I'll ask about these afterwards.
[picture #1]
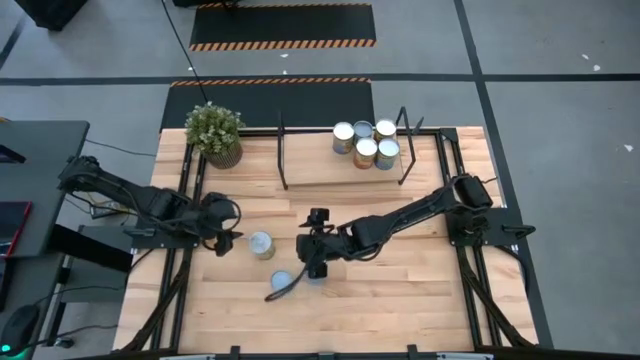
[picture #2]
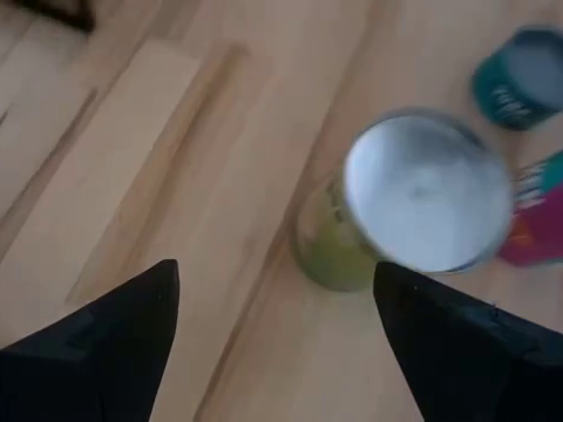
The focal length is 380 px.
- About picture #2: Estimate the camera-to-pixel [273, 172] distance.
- 10.1 inches
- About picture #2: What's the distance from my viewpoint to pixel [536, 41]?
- 11.2 inches
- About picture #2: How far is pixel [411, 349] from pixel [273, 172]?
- 7.1 inches
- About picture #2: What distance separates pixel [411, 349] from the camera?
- 3.5 inches
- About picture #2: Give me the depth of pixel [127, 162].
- 9.3 inches
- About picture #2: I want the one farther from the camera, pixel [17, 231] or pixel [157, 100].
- pixel [157, 100]
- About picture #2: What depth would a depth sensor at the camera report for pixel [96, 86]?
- 9.6 inches
